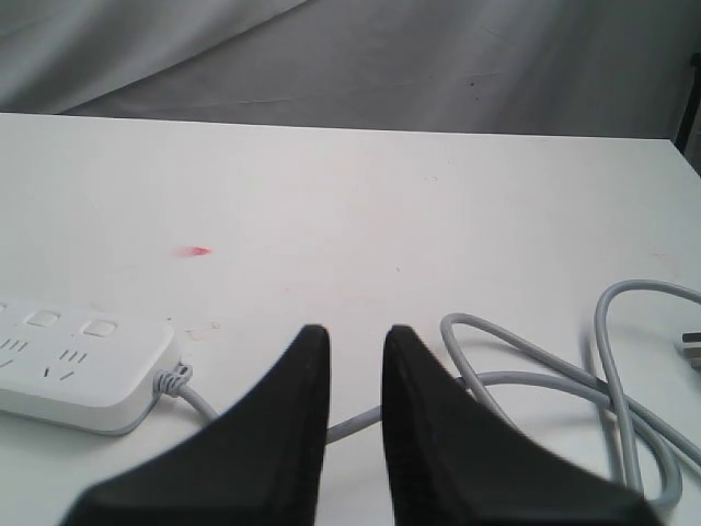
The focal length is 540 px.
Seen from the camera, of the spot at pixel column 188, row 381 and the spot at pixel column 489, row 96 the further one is the spot at pixel column 489, row 96.
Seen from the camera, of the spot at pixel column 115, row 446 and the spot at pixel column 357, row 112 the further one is the spot at pixel column 357, row 112.
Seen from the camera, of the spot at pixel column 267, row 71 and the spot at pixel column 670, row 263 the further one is the spot at pixel column 267, row 71.
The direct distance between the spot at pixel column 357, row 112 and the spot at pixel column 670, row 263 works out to 35 inches.
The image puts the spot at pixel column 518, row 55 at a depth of 45 inches.
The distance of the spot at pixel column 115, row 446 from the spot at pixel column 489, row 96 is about 43 inches.
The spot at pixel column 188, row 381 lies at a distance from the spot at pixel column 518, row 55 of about 41 inches.
